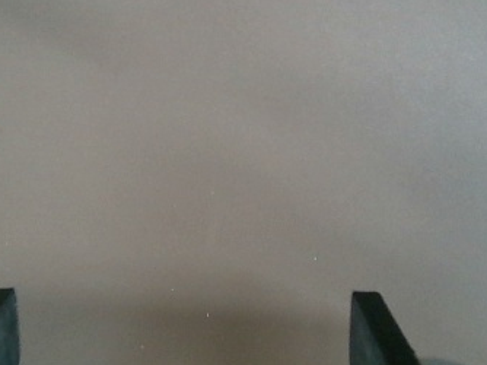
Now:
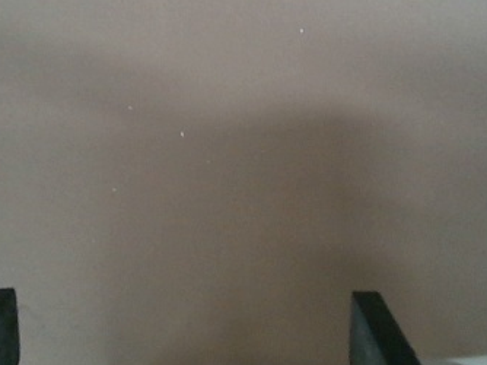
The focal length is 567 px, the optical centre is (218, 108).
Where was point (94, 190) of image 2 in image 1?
[125, 345]
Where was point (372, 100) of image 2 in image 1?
hidden
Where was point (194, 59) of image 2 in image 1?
[230, 264]
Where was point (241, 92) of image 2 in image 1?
[259, 293]
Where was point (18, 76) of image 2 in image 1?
[88, 252]
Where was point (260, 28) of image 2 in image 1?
[284, 252]
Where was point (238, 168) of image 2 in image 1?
[243, 346]
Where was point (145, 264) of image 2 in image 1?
out of view
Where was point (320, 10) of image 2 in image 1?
[330, 248]
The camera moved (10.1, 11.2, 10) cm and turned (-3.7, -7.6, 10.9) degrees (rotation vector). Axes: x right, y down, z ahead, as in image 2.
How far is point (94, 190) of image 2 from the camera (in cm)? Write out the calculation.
Match in image 1: (125, 345)
Lens distortion: small
Corrected for the turn = (125, 345) rotated by (3.7, 7.6, -10.9) degrees = (243, 307)
Parallax in x = 243 − 94 = 149 px
Pixels from centre = 243 − 218 = 25 px
Depth = (focal length × move right − pixels from centre × move ahead) ÷ parallax = (567 × 10.1 − 25 × 10) ÷ 149 = (5726.7 − 250) ÷ 149 = 5476.7 ÷ 149 = 36.8 cm
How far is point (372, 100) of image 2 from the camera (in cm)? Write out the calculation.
Match in image 1: hidden, so can't triangulate
Estimated depth ≈ 34.1 cm
